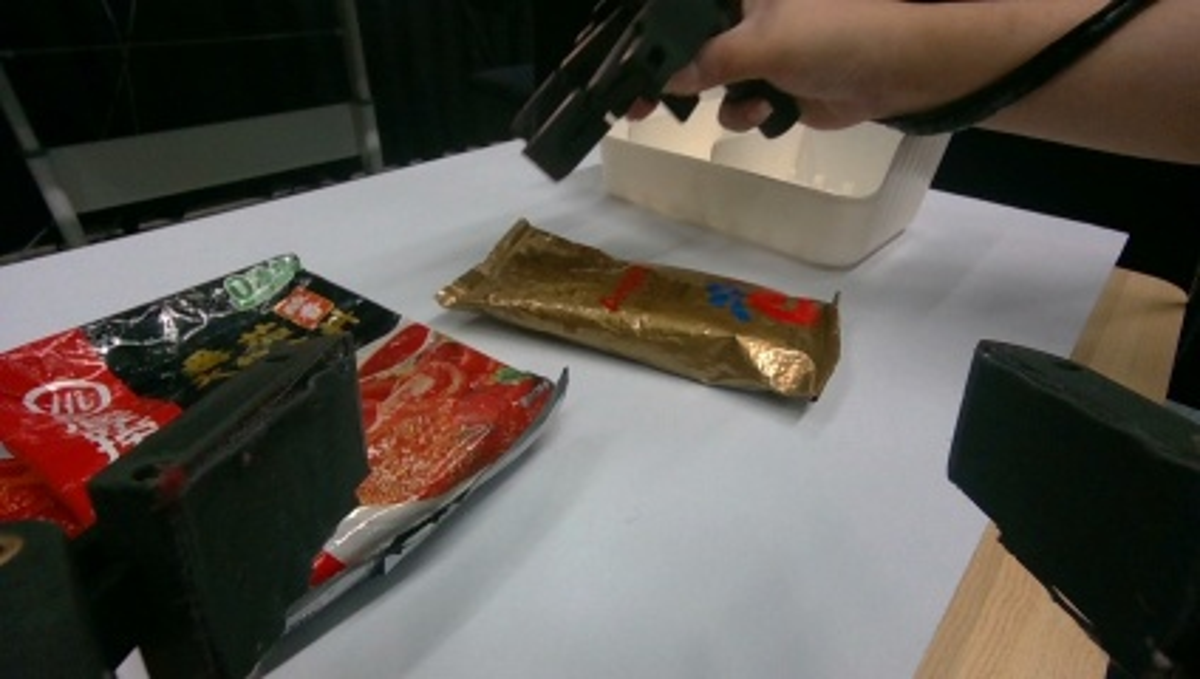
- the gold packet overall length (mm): 191
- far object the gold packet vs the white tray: white tray
